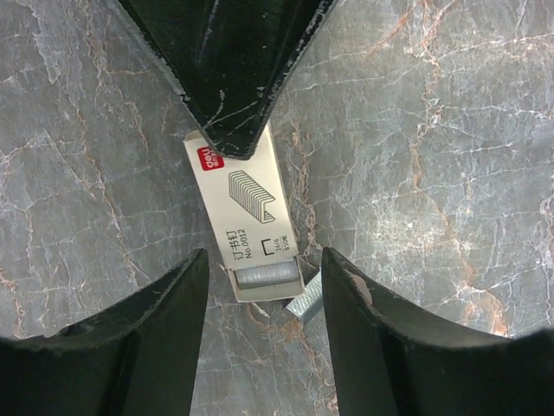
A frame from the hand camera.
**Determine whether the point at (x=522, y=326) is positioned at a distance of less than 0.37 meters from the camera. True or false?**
True.

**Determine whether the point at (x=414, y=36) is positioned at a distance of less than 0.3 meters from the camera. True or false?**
True.

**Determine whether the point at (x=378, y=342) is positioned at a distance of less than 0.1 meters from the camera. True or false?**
True.

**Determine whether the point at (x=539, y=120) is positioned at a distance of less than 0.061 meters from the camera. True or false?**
False.

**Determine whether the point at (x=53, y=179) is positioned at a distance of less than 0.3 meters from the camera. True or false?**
True.

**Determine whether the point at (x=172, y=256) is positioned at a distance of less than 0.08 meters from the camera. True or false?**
False.

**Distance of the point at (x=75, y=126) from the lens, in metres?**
The point at (x=75, y=126) sits about 0.158 meters away.

